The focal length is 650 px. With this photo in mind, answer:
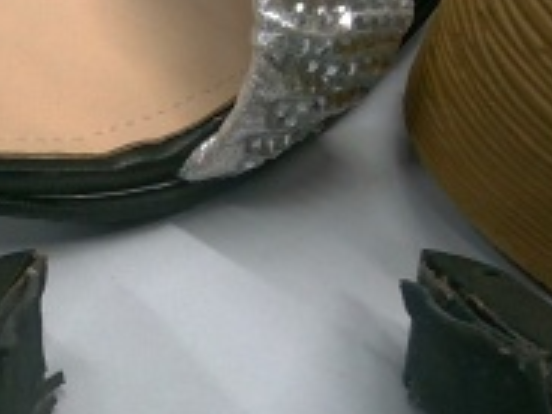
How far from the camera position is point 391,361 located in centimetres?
11.0

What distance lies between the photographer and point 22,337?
0.246ft

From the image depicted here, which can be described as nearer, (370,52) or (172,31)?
(370,52)

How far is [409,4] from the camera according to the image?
0.107 metres

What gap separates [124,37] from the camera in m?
0.123

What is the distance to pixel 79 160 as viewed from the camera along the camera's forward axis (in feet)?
0.340

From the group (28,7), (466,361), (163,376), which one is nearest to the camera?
(466,361)

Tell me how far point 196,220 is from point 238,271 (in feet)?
0.043

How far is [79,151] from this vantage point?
105 millimetres

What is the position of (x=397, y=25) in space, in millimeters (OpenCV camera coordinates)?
(18, -27, 105)

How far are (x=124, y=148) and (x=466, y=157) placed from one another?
0.056m

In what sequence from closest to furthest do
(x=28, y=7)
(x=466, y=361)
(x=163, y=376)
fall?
(x=466, y=361) → (x=163, y=376) → (x=28, y=7)

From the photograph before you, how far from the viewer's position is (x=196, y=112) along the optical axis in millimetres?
114

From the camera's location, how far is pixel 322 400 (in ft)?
0.344

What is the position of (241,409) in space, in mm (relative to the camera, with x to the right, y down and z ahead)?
(-6, 32, 102)

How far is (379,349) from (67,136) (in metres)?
0.063

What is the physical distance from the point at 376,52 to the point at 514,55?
1.9 centimetres

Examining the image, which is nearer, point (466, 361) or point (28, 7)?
point (466, 361)

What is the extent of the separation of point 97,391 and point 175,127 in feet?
0.152

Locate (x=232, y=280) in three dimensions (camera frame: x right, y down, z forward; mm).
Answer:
(-8, 13, 116)

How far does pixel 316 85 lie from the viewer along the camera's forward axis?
0.104 metres
